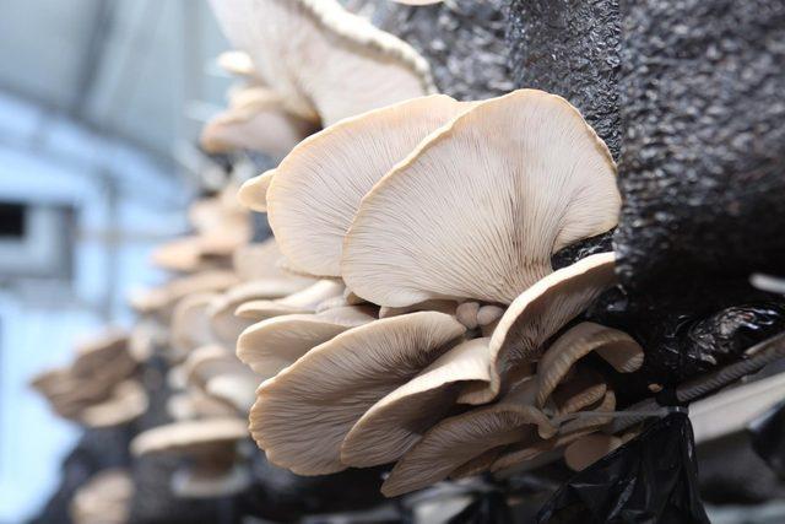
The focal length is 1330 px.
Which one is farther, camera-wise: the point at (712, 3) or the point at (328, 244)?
The point at (328, 244).
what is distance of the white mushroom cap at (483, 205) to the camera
Around 48.0 cm.
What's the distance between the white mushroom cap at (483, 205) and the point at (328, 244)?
Around 7.1 cm.
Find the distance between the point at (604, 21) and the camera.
Around 53.2 cm.
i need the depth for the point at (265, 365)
Around 55.2 cm.
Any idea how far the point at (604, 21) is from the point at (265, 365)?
Around 19.7 cm.
